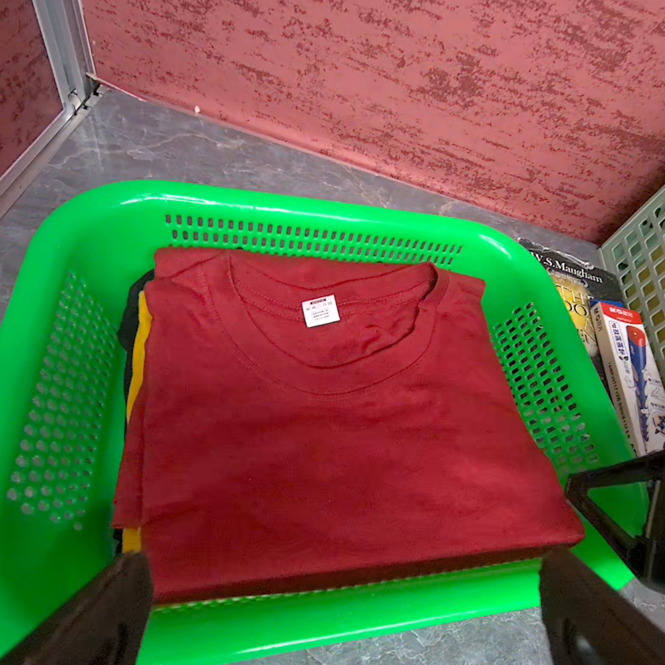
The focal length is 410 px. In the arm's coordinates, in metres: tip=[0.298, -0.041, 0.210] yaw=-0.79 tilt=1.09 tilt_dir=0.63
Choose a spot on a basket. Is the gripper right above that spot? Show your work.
Basket: at (24, 542)
Spot straight below the gripper: (278, 601)
Error right in the image ~ -0.115 m
Error up in the image ~ 0.021 m
Image right, in the arm's axes = (cos(yaw), sin(yaw)) = (cos(-0.79), sin(-0.79)) = (0.704, -0.710)
Image up, in the arm's axes = (-sin(yaw), cos(yaw)) = (0.710, 0.704)
Move = error right * image right + error up * image up = -0.115 * (0.704, -0.710) + 0.021 * (0.710, 0.704) = (-0.066, 0.096) m
Target = tip + move = (0.298, -0.041) + (-0.066, 0.096) = (0.232, 0.055) m
Length of the move = sqrt((-0.066)**2 + 0.096**2) = 0.116 m
Lined up (within 0.02 m)? 0.116 >= 0.02, so no
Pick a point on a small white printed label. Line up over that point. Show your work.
Small white printed label: at (320, 311)
Spot straight below the gripper: (278, 601)
Error right in the image ~ 0.021 m
Error up in the image ~ 0.182 m
Image right, in the arm's axes = (cos(yaw), sin(yaw)) = (cos(-0.79), sin(-0.79)) = (0.704, -0.710)
Image up, in the arm's axes = (-sin(yaw), cos(yaw)) = (0.710, 0.704)
Move = error right * image right + error up * image up = 0.021 * (0.704, -0.710) + 0.182 * (0.710, 0.704) = (0.144, 0.113) m
Target = tip + move = (0.298, -0.041) + (0.144, 0.113) = (0.442, 0.072) m
Length of the move = sqrt(0.144**2 + 0.113**2) = 0.183 m
Lined up before the move (within 0.02 m)? 0.183 >= 0.02, so no
